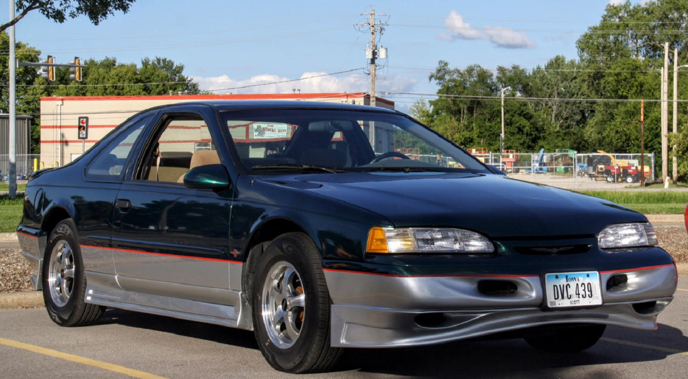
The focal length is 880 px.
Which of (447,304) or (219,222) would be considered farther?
(219,222)

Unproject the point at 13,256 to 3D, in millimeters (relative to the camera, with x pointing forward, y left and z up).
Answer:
(10219, 3835, -780)

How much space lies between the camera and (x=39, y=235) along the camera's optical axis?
22.6 feet

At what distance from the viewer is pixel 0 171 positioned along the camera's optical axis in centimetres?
5516

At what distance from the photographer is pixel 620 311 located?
451 centimetres

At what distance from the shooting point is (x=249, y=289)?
16.3 ft

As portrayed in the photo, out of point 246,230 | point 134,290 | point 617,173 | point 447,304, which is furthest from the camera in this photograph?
point 617,173

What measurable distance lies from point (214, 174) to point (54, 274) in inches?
90.2

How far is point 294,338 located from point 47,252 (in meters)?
2.92

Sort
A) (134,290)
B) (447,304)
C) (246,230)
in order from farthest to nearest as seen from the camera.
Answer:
(134,290), (246,230), (447,304)

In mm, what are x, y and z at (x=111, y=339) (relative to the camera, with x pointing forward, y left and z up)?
(6027, 1591, -1026)

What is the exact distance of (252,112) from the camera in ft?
18.9

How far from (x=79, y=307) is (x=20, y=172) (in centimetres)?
5256

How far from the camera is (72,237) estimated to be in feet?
21.0

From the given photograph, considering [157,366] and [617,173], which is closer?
[157,366]

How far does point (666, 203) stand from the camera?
2689 cm

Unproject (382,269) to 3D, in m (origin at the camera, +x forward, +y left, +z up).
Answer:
(4.12, -0.18, -0.37)

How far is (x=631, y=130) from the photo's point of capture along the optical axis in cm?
7356

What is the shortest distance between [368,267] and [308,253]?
0.45m

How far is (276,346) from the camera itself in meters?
4.74

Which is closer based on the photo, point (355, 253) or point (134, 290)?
point (355, 253)

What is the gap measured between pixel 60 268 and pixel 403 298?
3608mm

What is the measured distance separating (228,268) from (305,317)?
774 mm
